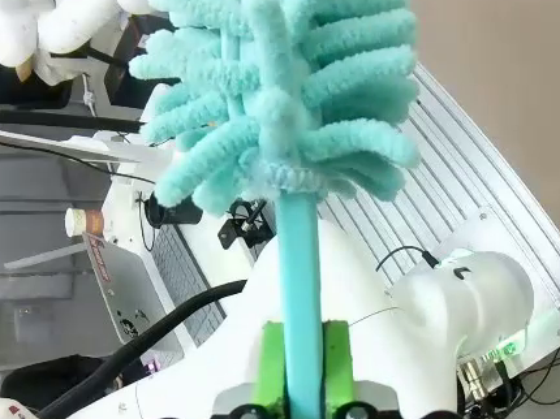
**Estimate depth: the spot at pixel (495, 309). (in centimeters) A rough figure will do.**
57 centimeters

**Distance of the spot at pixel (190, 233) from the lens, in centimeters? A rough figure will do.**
108 centimeters

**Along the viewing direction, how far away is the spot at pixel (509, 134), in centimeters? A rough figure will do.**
51 centimeters

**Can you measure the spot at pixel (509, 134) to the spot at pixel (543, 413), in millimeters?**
1123 millimeters

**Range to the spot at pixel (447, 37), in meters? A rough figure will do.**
0.57 meters

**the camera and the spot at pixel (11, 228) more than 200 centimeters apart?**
yep

